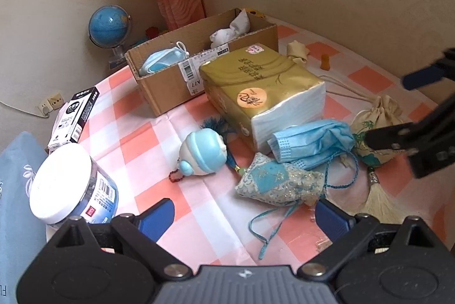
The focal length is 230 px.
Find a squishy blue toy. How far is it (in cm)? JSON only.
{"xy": [202, 156], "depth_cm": 22.1}
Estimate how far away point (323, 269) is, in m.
0.060
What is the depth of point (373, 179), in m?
0.208
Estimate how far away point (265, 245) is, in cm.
18.9
